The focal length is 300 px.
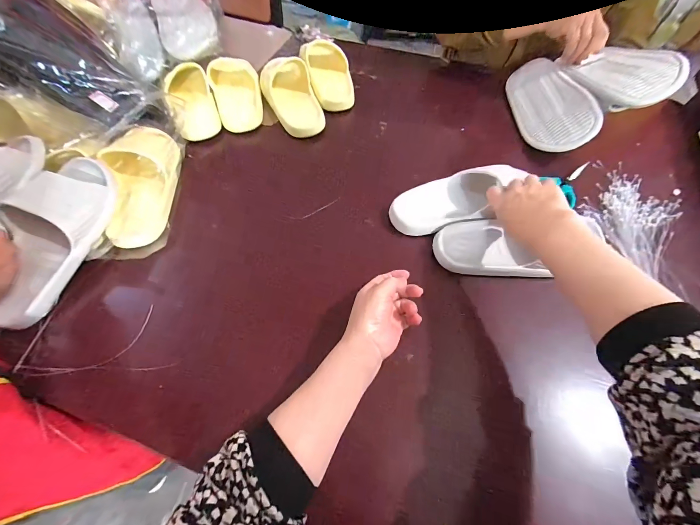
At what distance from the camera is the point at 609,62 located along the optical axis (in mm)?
551

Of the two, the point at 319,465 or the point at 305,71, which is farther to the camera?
the point at 305,71

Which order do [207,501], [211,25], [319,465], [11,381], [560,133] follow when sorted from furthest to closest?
[211,25] > [560,133] > [11,381] > [319,465] > [207,501]

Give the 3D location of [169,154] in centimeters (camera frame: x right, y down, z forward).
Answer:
(-32.8, -19.6, 55.0)

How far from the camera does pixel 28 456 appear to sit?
352mm

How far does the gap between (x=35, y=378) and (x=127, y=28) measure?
775 mm

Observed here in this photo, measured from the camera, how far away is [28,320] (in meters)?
0.393

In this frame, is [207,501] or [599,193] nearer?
[207,501]

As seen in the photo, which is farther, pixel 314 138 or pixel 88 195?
pixel 314 138

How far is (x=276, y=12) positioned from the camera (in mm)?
1507

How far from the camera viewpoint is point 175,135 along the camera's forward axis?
1.865 feet

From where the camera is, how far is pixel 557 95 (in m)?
0.594

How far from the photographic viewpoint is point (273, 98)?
64.3 centimetres

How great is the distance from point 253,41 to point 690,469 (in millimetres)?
1679

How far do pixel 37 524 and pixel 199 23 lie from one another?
1362mm

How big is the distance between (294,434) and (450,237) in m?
0.354

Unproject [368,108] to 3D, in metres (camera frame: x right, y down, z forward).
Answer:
(0.041, -0.341, 0.674)

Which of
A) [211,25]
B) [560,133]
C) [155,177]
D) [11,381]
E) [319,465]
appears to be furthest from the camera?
[211,25]

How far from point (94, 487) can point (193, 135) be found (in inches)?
23.47

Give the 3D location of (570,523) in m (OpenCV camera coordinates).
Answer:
(0.339, 0.401, 0.466)

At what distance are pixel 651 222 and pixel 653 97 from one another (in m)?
0.198

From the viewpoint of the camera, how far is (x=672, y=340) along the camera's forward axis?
0.220m

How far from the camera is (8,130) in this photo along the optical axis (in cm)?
53.4
